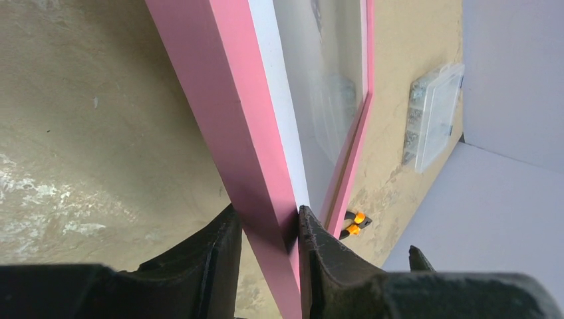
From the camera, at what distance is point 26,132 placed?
183mm

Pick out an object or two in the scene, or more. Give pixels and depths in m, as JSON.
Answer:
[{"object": "pink rail", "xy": [233, 100], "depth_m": 0.089}]

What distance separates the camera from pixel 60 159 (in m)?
0.201

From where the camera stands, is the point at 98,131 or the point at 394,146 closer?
the point at 98,131

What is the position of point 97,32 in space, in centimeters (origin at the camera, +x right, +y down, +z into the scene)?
(-12.6, -8.6, 18.9)

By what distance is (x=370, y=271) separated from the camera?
6.9 centimetres

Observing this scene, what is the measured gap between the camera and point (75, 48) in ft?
0.604

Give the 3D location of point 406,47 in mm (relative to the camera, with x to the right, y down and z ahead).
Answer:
(198, -189, 469)

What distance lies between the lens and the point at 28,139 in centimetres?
18.5

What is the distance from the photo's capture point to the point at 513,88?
25.86 inches

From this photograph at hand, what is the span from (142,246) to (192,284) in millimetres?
244

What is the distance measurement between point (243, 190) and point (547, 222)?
0.958 meters

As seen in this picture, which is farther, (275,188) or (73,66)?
(73,66)

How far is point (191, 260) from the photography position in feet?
0.249

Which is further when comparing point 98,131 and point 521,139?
point 521,139

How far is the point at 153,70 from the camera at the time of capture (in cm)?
22.1

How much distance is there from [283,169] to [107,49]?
16.5 cm

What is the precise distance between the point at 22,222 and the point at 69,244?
0.121 feet
